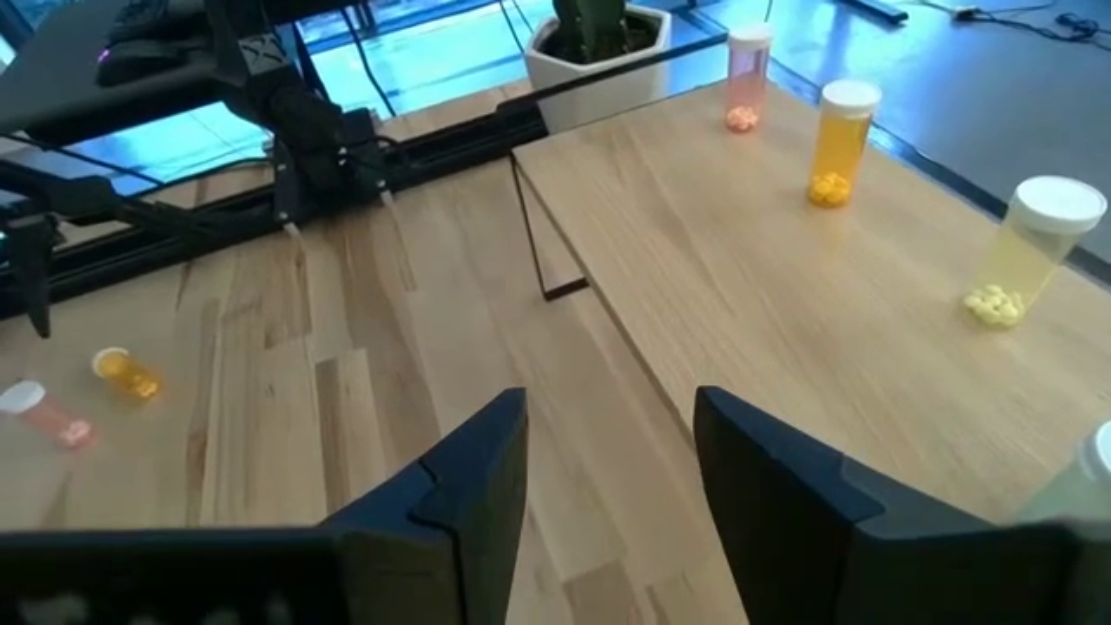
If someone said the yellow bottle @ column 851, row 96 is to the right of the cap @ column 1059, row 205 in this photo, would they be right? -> no
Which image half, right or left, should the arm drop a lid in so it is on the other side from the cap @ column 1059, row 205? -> left
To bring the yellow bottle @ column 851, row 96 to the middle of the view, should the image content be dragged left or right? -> left
